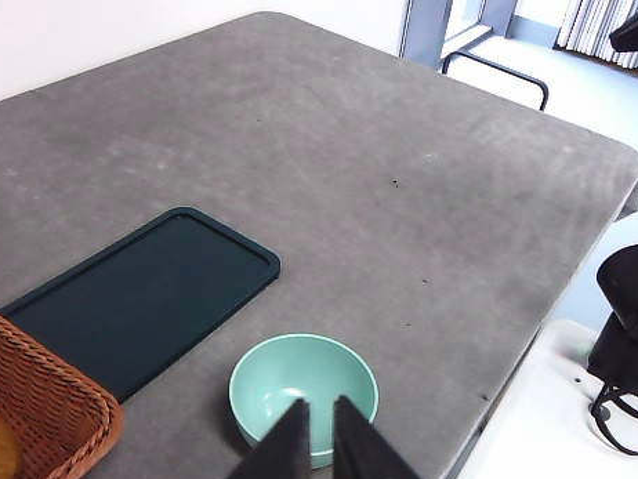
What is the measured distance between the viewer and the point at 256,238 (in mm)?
733

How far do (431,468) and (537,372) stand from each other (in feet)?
0.54

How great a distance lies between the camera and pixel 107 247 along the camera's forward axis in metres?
0.69

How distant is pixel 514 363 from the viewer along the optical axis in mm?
617

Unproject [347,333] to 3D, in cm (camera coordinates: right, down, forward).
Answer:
(2.9, 9.5, 62.7)

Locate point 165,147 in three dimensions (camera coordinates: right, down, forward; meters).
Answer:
(-0.211, -0.126, 0.866)

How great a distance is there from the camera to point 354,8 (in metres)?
1.68

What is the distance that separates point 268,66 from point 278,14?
0.26m

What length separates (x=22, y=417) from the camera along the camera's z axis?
50.8cm

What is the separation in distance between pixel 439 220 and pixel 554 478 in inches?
14.13

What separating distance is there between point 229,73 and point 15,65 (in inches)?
12.69

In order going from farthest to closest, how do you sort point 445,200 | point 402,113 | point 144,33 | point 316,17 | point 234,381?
point 316,17
point 144,33
point 402,113
point 445,200
point 234,381

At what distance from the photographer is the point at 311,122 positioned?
964 mm

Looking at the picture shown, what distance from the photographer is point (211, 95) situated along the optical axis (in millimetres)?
997

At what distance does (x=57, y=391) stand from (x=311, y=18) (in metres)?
1.23

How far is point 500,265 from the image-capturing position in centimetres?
73.4

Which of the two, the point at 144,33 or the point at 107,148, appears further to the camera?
the point at 144,33

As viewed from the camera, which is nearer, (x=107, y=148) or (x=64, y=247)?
(x=64, y=247)

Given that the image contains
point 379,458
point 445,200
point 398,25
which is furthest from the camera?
point 398,25

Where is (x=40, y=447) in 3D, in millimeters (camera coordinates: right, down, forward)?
(-218, 164, 489)

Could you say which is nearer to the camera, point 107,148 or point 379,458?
point 379,458

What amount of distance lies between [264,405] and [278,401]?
0.01 metres

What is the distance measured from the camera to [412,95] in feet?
3.50
